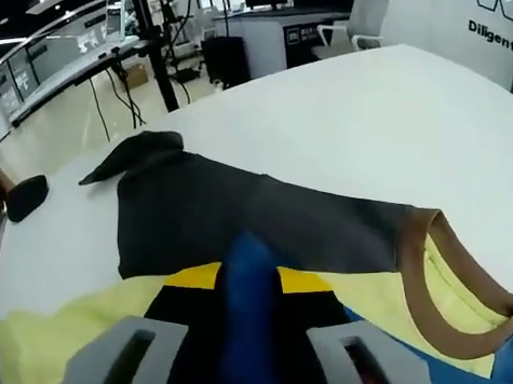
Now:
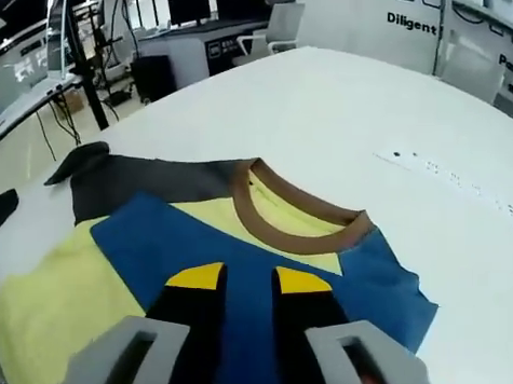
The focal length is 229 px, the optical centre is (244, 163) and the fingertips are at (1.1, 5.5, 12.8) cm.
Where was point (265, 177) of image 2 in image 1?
[439, 238]
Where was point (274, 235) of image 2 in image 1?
[447, 335]
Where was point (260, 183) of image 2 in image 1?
[434, 249]
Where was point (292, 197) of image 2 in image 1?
[465, 274]
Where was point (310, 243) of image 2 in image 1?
[477, 343]
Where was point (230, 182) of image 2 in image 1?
[397, 247]
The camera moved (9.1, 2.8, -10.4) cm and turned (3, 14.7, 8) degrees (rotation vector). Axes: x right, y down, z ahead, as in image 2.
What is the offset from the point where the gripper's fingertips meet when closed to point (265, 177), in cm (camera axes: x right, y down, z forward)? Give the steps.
In image 1: (439, 238)
Lens distortion: too large to triangulate
Depth by eye ≈ 24.0 cm
Right of the camera = (x − centre x) × depth ÷ focal length = (265 − 244) × 24.0 ÷ 229 = 2.2 cm
Down from the camera = (y − centre y) × depth ÷ focal length = (177 − 163) × 24.0 ÷ 229 = 1.5 cm
From the fingertips = (right, down, depth) − fingertips = (2.2, 1.5, 24.0) − (1.1, 5.5, 12.8) = (1.1, -4.0, 11.2) cm
Between the fingers? no
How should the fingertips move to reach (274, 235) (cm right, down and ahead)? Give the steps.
In image 1: (447, 335)
Lens distortion: too large to triangulate
Depth by eye ≈ 19.4 cm
Right of the camera ≈ 2.7 cm
Down from the camera ≈ 6.4 cm
From the fingertips = (right, down, depth) − fingertips = (2.7, 6.4, 19.4) − (1.1, 5.5, 12.8) = (1.6, 0.9, 6.6) cm
Between the fingers? no
